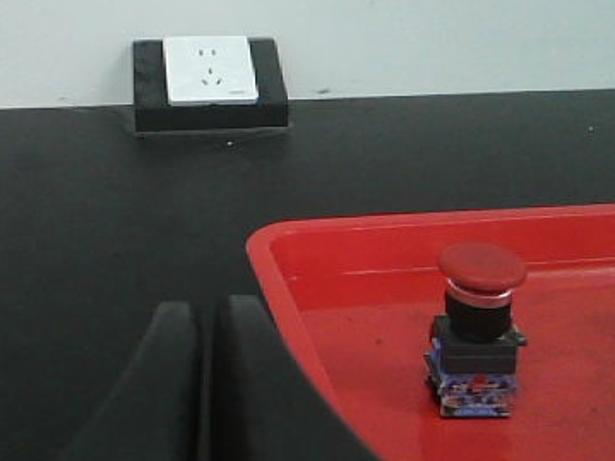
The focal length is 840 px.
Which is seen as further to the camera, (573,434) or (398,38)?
(398,38)

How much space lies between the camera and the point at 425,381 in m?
0.45

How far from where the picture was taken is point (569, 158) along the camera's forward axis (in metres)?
0.77

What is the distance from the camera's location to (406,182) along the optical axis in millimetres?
698

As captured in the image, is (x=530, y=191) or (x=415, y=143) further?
(x=415, y=143)

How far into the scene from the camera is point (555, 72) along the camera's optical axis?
3.119 ft

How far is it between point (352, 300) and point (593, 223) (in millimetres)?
174

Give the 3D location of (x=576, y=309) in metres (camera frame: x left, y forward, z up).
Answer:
(-0.154, 0.524, -0.044)

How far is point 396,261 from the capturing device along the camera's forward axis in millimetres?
549

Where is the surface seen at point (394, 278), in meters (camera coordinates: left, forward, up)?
(-0.054, 0.544, -0.029)

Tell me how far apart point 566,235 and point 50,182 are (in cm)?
38.3

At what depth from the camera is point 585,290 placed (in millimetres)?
545

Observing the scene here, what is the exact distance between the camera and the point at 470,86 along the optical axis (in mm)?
934

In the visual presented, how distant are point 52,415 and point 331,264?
20.1 centimetres

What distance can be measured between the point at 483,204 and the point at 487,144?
140mm

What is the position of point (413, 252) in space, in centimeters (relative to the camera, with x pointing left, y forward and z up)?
(-6.6, 55.1, -1.3)

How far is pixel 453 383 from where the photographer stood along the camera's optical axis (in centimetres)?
41.4

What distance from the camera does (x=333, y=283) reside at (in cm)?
53.3

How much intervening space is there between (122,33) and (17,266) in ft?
1.20

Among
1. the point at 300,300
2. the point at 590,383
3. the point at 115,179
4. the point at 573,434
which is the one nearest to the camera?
the point at 573,434

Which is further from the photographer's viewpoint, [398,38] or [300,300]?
[398,38]

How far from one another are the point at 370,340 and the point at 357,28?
0.48 metres

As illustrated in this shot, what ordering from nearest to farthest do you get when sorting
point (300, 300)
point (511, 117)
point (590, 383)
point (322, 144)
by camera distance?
point (590, 383), point (300, 300), point (322, 144), point (511, 117)
